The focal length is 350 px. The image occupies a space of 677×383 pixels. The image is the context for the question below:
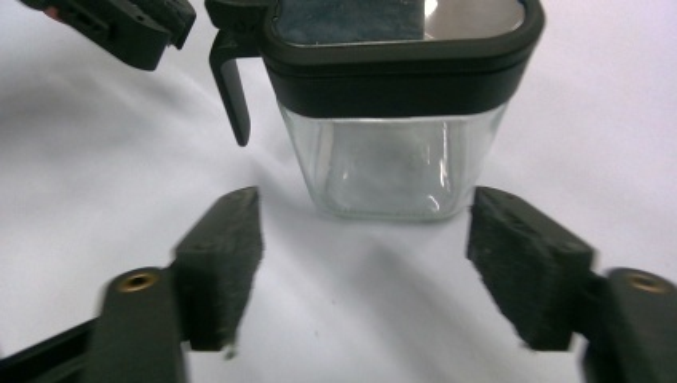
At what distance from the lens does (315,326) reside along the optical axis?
0.13 metres

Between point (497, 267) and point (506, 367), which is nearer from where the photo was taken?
point (497, 267)

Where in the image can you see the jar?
(391, 155)

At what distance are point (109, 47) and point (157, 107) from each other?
0.135ft

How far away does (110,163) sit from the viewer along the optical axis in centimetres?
19.1

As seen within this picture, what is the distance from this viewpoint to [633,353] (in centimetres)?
5.1

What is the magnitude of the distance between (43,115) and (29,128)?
11 mm

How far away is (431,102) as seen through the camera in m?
0.09

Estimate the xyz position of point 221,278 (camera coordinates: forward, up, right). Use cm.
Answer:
(6.5, -1.7, -2.2)

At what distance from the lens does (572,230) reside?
141 millimetres

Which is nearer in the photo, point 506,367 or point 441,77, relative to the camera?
point 441,77

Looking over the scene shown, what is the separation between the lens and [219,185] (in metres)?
0.17

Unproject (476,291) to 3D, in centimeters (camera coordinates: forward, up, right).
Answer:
(13.3, -3.8, 5.3)

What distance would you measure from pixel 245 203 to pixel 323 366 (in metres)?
0.08

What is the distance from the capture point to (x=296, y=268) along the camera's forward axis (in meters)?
0.15

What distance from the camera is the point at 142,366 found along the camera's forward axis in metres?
0.05

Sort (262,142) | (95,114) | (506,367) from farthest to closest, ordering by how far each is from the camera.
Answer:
(95,114), (262,142), (506,367)

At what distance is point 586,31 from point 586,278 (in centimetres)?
20.3
